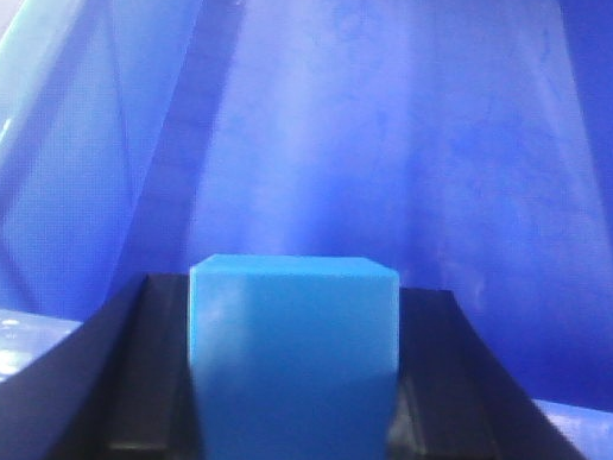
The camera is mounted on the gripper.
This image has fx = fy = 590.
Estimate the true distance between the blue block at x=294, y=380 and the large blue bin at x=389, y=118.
~34.9 cm
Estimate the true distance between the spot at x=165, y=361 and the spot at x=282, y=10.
~41.0 cm
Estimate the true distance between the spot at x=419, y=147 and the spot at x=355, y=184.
~6.3 cm
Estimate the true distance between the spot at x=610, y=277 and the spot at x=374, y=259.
~16.1 cm
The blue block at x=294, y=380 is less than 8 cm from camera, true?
no
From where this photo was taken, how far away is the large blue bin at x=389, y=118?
~42.4 cm
